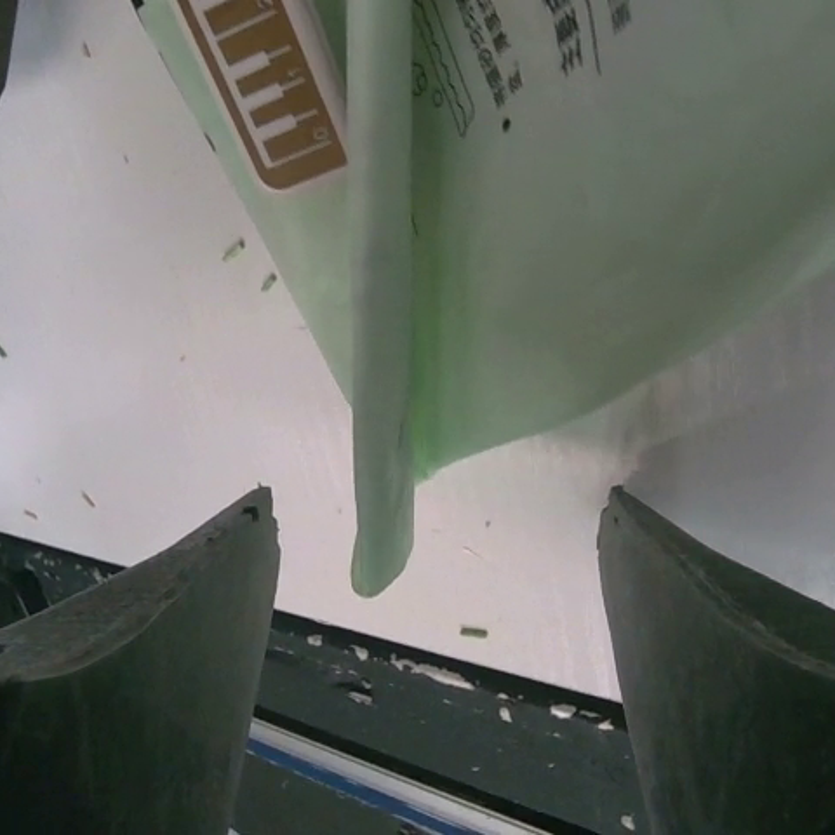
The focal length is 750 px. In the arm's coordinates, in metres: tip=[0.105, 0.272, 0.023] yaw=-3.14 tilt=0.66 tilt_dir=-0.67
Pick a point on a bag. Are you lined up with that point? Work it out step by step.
Bag: pixel (587, 169)
Where the gripper would land if lowered straight down: (440, 502)
Gap right in the picture ≈ 0.024 m
Gap up in the picture ≈ 0.066 m
Picture right, in the arm's axes = (cos(yaw), sin(yaw)) = (cos(-3.14), sin(-3.14)) = (-1.000, -0.002)
Picture up, in the arm's axes = (-sin(yaw), cos(yaw)) = (0.002, -1.000)
Move = gap right × picture right + gap up × picture up = 0.024 × (-1.000, -0.002) + 0.066 × (0.002, -1.000) = (-0.024, -0.066) m
New position = tip + move = (0.105, 0.272) + (-0.024, -0.066) = (0.081, 0.206) m
Distance to move = √((-0.024)² + (-0.066)²) = 0.070 m
Lined up (within 0.02 m)? 0.070 ≥ 0.02, so no
